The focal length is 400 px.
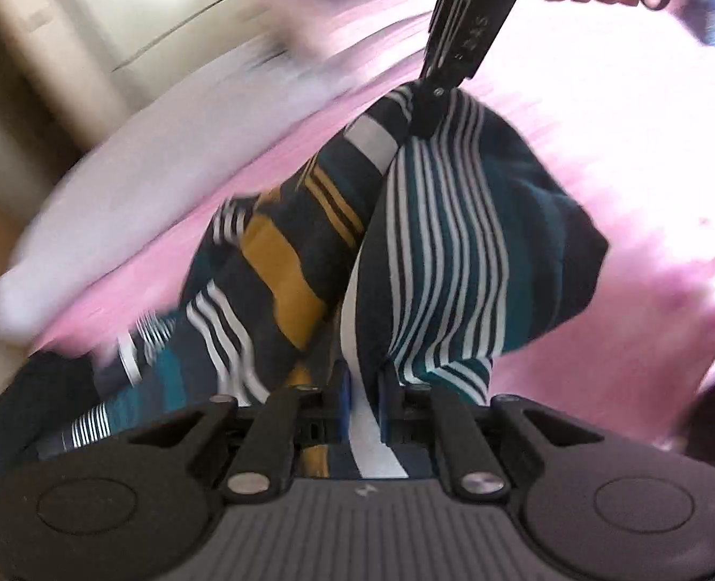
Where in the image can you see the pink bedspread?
[614, 171]

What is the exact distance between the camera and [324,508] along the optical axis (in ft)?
0.187

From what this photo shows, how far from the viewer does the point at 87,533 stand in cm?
4.3

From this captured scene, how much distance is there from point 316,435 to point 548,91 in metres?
0.536

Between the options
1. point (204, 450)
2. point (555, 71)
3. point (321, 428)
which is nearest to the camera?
point (204, 450)

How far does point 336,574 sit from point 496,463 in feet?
0.125

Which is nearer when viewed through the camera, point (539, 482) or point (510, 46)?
point (539, 482)

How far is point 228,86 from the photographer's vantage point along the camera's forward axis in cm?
70.7

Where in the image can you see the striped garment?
(426, 252)

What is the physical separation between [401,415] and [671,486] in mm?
69

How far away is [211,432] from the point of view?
0.079m

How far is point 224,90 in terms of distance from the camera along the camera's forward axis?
707mm

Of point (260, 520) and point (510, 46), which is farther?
point (510, 46)

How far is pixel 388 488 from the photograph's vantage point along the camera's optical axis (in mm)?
62

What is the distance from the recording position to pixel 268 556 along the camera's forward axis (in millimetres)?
46

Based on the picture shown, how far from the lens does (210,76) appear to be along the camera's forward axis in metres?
0.726

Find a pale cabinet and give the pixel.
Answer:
(132, 1)

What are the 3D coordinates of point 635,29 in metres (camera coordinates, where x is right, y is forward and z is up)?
(0.517, 0.491, 0.493)

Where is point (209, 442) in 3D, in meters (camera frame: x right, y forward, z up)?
(-0.032, 0.077, -0.032)
